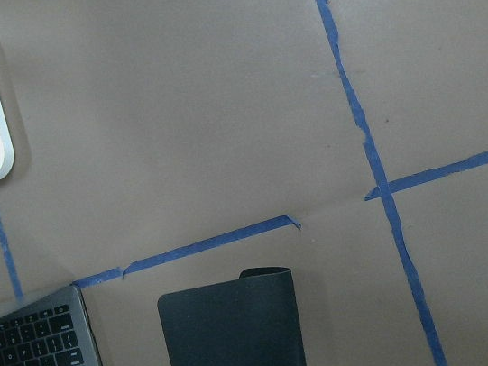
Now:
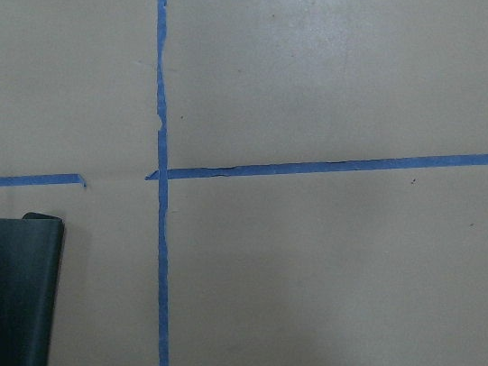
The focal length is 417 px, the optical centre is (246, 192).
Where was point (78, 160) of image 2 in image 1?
[281, 201]
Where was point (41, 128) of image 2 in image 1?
[230, 177]
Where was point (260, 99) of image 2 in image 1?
[475, 73]
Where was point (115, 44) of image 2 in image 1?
[283, 63]
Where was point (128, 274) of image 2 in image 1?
[379, 308]
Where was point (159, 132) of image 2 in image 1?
[365, 144]
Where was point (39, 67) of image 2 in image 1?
[205, 113]
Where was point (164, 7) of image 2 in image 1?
[326, 5]
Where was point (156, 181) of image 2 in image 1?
[379, 199]
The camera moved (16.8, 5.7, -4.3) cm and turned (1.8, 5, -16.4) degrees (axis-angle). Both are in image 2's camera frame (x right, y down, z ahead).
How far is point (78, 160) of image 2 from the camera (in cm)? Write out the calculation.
In image 1: (281, 201)
Lens distortion: small
With the camera's turn undone = (281, 201) rotated by (-1.8, -5, 16.4) degrees = (239, 218)
Parallax in x = 239 − 78 = 161 px
Pixels from centre = 239 − 246 = -7 px
Depth = (focal length × move right − pixels from centre × move ahead) / parallax = (417 × 16.8 − (-7) × (-4.3)) / 161 = (7005.6 − 30.1) / 161 = 6975.5 / 161 = 43.3 cm
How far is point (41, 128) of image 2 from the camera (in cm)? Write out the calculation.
In image 1: (230, 177)
Lens distortion: small
With the camera's turn undone = (230, 177) rotated by (-1.8, -5, 16.4) degrees = (197, 181)
Parallax in x = 197 − 41 = 156 px
Pixels from centre = 197 − 246 = -49 px
Depth = (focal length × move right − pixels from centre × move ahead) / parallax = (417 × 16.8 − (-49) × (-4.3)) / 156 = (7005.6 − 210.7) / 156 = 6794.9 / 156 = 43.6 cm
